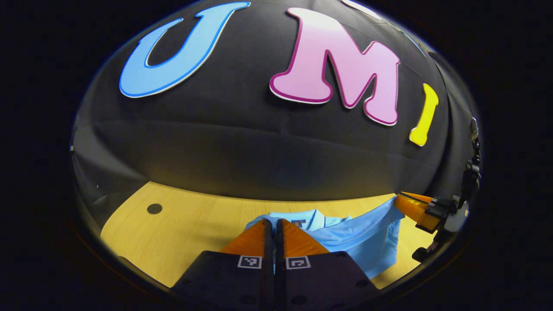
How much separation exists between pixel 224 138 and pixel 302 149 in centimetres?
15.6

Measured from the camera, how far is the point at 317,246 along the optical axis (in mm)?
80

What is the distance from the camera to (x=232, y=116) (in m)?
0.22

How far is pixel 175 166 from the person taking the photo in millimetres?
276

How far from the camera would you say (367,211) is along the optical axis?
38.8cm

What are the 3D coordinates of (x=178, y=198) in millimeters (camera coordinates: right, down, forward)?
(-316, 143, 335)

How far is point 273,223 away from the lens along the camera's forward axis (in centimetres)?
12.7

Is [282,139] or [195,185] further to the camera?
[195,185]

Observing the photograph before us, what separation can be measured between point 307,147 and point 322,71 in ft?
0.58

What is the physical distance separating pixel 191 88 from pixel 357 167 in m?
0.43

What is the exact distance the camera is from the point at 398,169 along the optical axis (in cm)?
38.1

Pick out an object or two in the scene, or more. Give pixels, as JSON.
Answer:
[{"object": "shirt", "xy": [367, 242]}]

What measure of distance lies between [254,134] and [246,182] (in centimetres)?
14.9

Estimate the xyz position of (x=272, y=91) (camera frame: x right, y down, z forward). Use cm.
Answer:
(-1.2, -12.3, 20.4)

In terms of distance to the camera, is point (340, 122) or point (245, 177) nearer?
point (340, 122)

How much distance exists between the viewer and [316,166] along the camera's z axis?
0.32 metres

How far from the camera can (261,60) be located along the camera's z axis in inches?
6.77
